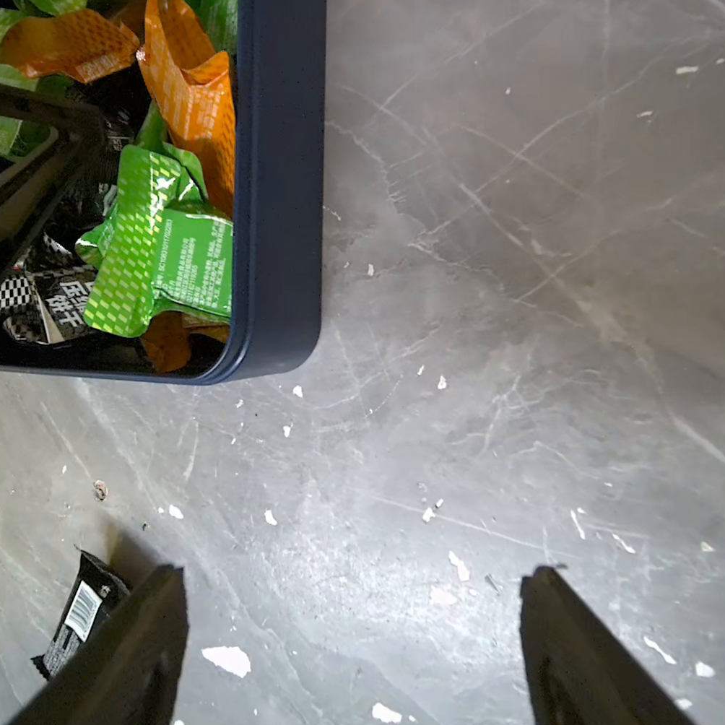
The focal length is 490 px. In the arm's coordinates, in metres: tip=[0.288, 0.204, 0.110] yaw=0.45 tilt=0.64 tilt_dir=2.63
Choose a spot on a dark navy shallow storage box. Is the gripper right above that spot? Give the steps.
Dark navy shallow storage box: pixel (284, 12)
Going straight down, the gripper lands at: (447, 466)
Offset right in the image ≈ -0.052 m
Offset up in the image ≈ 0.159 m
Image right, in the arm's axes = (cos(yaw), sin(yaw)) = (cos(0.45), sin(0.45)) = (0.900, 0.435)
Image up, in the arm's axes = (-sin(yaw), cos(yaw)) = (-0.435, 0.900)
Move = offset right * image right + offset up * image up = -0.052 * (0.900, 0.435) + 0.159 * (-0.435, 0.900) = (-0.116, 0.120) m
Goal = tip + move = (0.288, 0.204) + (-0.116, 0.120) = (0.172, 0.324) m
Distance to move = sqrt((-0.116)^2 + 0.120^2) = 0.167 m
Lined up (within 0.02 m)? 0.167 >= 0.02, so no
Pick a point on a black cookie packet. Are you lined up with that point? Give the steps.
Black cookie packet: pixel (101, 590)
Going straight down, the gripper lands at: (447, 466)
Offset right in the image ≈ -0.162 m
Offset up in the image ≈ -0.068 m
Image right, in the arm's axes = (cos(yaw), sin(yaw)) = (cos(0.45), sin(0.45)) = (0.900, 0.435)
Image up, in the arm's axes = (-sin(yaw), cos(yaw)) = (-0.435, 0.900)
Move = offset right * image right + offset up * image up = -0.162 * (0.900, 0.435) + (-0.068) * (-0.435, 0.900) = (-0.116, -0.132) m
Goal = tip + move = (0.288, 0.204) + (-0.116, -0.132) = (0.172, 0.072) m
Distance to move = sqrt((-0.116)^2 + (-0.132)^2) = 0.176 m
Lined up (within 0.02 m)? 0.176 >= 0.02, so no
